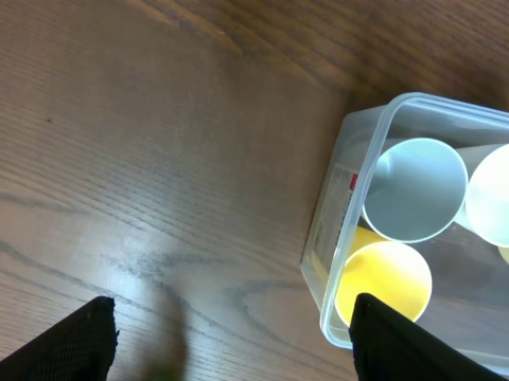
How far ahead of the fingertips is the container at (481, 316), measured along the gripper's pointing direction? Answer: approx. 204 mm
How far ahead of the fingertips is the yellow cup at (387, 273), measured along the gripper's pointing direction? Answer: approx. 152 mm
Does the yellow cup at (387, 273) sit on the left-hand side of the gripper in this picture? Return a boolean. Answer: false
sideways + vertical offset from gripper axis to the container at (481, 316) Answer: 278 mm right and 216 mm down
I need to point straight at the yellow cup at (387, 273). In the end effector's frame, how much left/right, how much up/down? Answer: 132 mm right and 113 mm down
